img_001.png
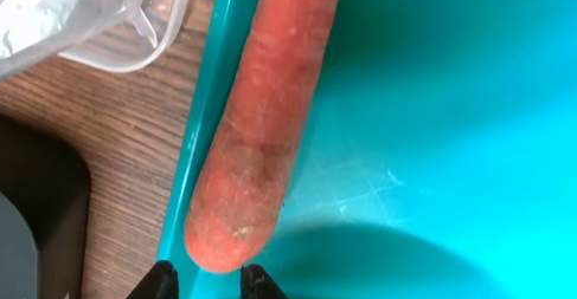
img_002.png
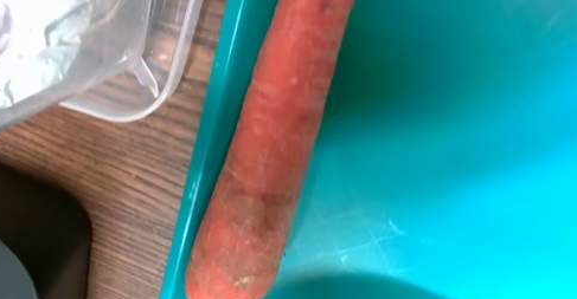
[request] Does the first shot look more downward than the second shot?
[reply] yes
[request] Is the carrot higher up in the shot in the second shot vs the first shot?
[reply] no
